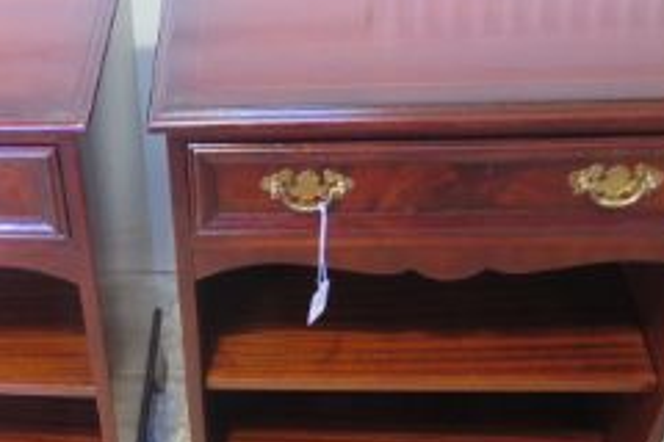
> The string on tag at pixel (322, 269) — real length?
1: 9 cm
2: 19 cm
1
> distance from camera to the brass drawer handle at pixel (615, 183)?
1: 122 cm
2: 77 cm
1
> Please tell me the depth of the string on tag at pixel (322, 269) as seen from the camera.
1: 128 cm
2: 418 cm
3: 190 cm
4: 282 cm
1
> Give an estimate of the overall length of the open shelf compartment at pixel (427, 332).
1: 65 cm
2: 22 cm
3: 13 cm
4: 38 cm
4
